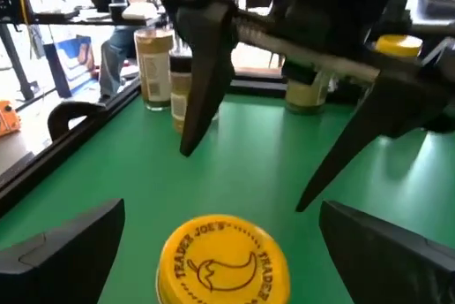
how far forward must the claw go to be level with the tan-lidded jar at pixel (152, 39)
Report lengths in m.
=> The tan-lidded jar at pixel (152, 39) is 0.330 m ahead.
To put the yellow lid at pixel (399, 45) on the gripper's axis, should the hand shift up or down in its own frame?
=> In gripper coordinates, pointing straight at the yellow lid at pixel (399, 45) requires the gripper to move up.
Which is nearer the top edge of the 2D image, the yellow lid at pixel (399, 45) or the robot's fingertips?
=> The yellow lid at pixel (399, 45) is closer to the top edge than the robot's fingertips.
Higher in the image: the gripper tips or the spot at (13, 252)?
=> In the image, the gripper tips appear higher than the spot at (13, 252).
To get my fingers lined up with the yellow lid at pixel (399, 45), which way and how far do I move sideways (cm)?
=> 23.4 cm to the right or so.
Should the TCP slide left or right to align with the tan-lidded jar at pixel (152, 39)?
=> Left, as far as I can tell.
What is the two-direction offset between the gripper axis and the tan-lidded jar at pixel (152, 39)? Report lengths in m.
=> To line the gripper up with the tan-lidded jar at pixel (152, 39) in its own frame, it should move 0.073 m to the left and 0.080 m up.
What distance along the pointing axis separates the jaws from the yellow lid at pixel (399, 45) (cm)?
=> 27.5 cm ahead.
